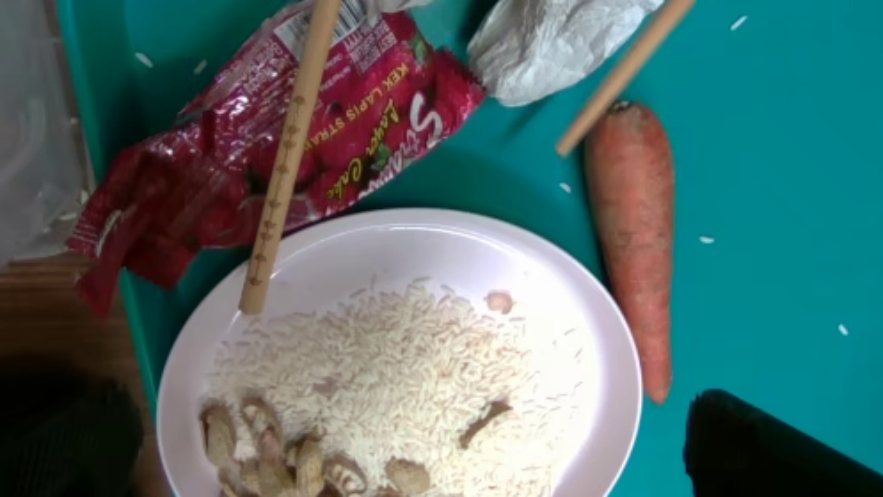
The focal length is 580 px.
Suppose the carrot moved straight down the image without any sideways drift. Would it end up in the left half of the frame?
no
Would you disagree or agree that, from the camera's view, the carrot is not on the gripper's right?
disagree
